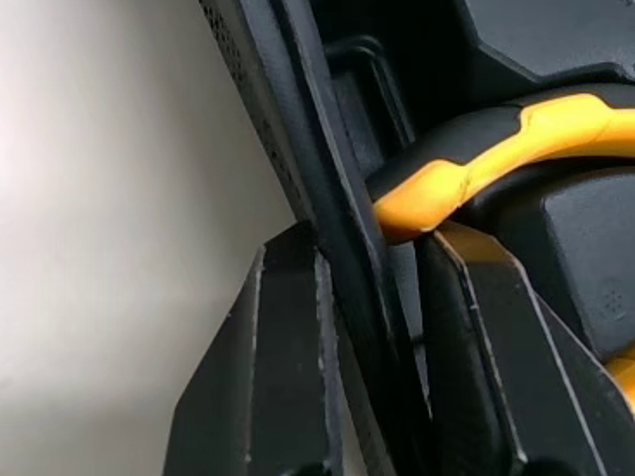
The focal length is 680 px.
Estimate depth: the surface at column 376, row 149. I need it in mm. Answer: approx. 115 millimeters
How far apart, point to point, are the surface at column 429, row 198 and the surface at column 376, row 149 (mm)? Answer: approx. 28 millimeters
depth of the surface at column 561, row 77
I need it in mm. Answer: approx. 101 millimeters
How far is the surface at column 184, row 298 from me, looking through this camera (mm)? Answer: approx. 108 millimeters
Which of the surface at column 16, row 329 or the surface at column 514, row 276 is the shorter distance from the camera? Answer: the surface at column 514, row 276
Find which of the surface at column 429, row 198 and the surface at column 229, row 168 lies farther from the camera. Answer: the surface at column 229, row 168
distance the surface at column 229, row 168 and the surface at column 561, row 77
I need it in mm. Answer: approx. 54 millimeters
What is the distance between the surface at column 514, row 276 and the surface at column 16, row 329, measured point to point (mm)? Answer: approx. 73 millimeters
